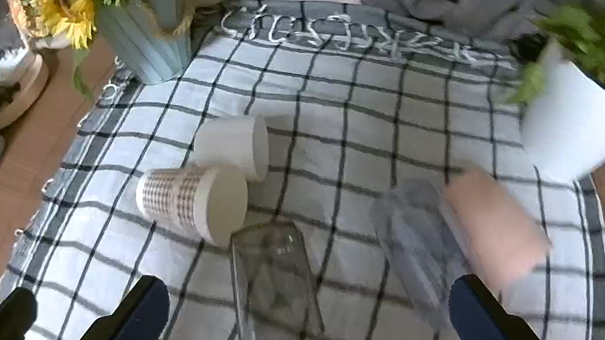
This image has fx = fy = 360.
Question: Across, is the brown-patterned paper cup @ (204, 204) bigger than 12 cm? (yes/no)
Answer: no

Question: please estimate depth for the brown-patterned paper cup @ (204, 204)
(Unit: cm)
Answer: 28.1 cm

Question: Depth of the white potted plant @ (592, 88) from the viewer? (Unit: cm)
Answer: 24.2 cm

